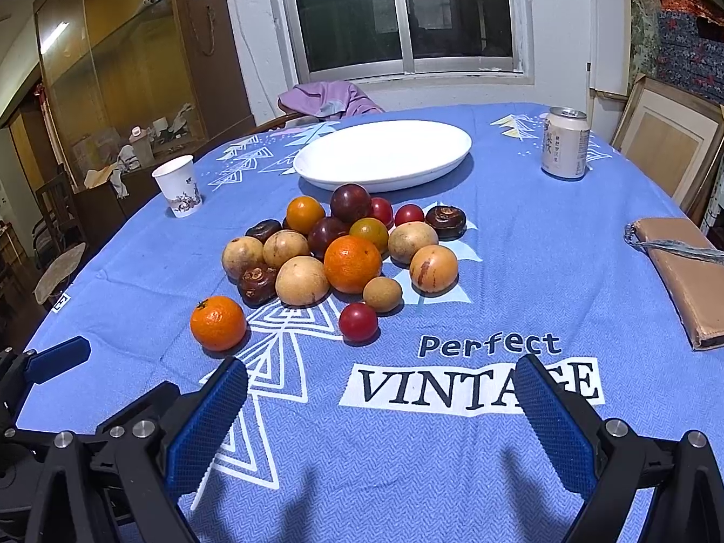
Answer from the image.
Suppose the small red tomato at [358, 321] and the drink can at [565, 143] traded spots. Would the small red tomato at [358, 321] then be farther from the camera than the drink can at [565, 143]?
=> Yes
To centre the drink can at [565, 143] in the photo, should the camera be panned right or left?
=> Right
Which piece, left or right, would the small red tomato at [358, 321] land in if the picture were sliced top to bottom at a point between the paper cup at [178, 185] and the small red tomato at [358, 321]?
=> Right
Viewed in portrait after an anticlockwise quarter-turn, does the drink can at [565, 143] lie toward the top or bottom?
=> Top
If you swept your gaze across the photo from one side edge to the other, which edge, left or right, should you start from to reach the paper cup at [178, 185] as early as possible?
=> Left
